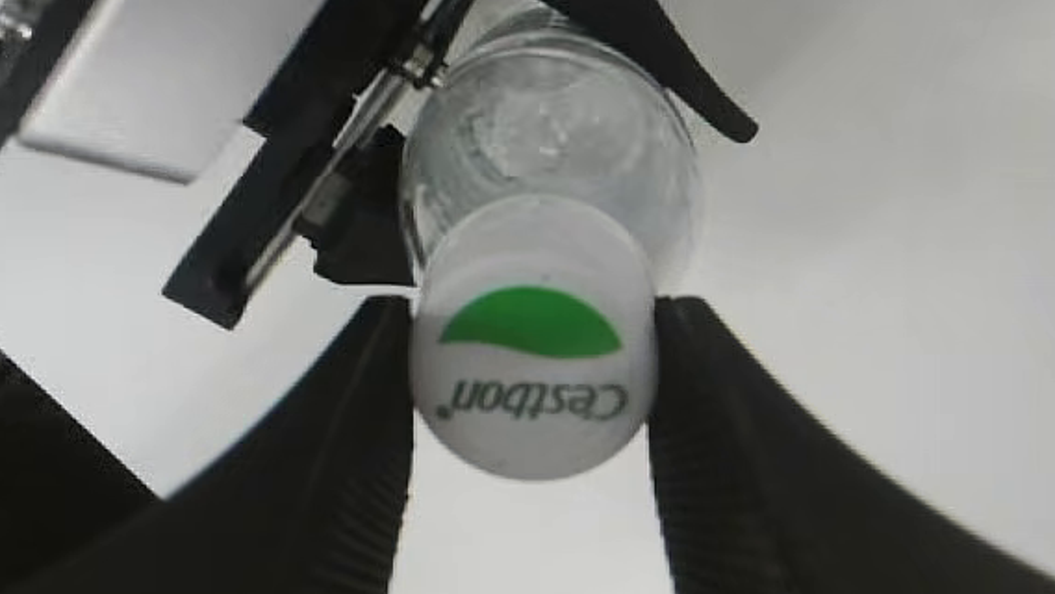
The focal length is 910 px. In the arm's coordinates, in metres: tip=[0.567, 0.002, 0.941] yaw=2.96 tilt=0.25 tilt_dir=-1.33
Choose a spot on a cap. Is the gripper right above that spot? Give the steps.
Cap: pixel (525, 359)
Where the gripper would land: (535, 363)
Error right in the picture ≈ 0.000 m
Error up in the picture ≈ 0.005 m
Picture right, in the arm's axes = (cos(yaw), sin(yaw)) = (cos(2.96), sin(2.96)) = (-0.984, 0.181)
Picture up, in the arm's axes = (-sin(yaw), cos(yaw)) = (-0.181, -0.984)
Move = error right × picture right + error up × picture up = 0.000 × (-0.984, 0.181) + 0.005 × (-0.181, -0.984) = (-0.001, -0.005) m
New position = tip + move = (0.567, 0.002) + (-0.001, -0.005) = (0.566, -0.003) m
Distance to move = √((-0.001)² + (-0.005)²) = 0.005 m
Lined up (within 0.02 m)? 0.005 < 0.02, so yes
